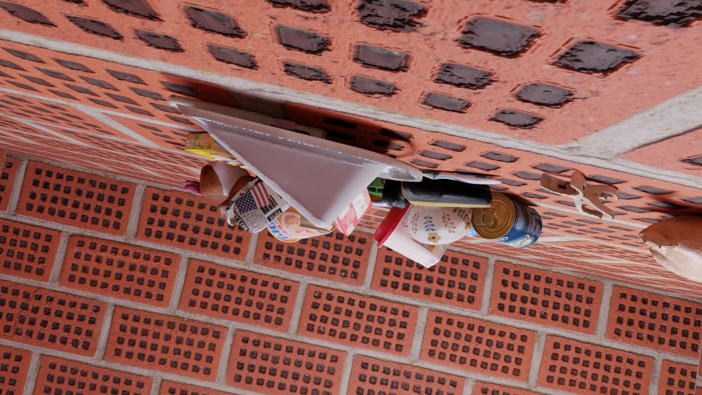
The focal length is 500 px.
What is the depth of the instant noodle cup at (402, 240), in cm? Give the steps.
Opposite edges: (383, 219), (441, 257)
Real span ≈ 13.1 cm
Span in the image = √((441 − 383)² + (257 − 219)²) = 69 px
Distance from the camera = focal length × real span ÷ span in the image = 500 × 13.1 ÷ 69 = 94.9 cm
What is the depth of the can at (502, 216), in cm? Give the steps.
Opposite edges: (472, 209), (541, 230)
Real span ≈ 12.0 cm
Span in the image = √((541 − 472)² + (230 − 209)²) = 72 px
Distance from the camera = focal length × real span ÷ span in the image = 500 × 12.0 ÷ 72 = 83.3 cm
